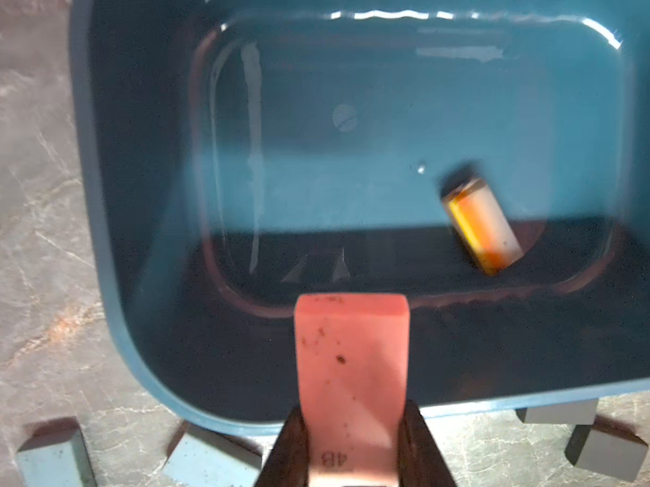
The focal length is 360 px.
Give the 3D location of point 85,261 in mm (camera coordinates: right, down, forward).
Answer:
(-113, 7, 184)

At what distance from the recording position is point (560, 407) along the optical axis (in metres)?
0.205

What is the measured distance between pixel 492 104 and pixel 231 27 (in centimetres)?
12.8

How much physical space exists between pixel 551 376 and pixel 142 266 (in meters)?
0.162

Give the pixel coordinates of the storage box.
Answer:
[137, 146]

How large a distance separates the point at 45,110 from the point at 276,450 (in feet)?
0.567

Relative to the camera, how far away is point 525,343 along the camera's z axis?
0.509 ft

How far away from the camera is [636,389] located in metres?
0.137

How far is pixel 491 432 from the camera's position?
0.713ft

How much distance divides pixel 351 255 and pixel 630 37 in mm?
166

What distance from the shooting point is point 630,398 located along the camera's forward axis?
218mm

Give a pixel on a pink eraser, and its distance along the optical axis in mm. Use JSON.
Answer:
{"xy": [352, 342], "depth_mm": 80}

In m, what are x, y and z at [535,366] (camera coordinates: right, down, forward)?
(0.086, 0.046, 0.144)

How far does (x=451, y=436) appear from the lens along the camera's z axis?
216mm

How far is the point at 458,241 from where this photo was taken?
185 mm

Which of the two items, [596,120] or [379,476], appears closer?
[379,476]

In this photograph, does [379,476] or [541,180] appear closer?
[379,476]

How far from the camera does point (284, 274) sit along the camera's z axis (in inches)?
7.27

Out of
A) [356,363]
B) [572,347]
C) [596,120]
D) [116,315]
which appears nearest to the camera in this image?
[356,363]
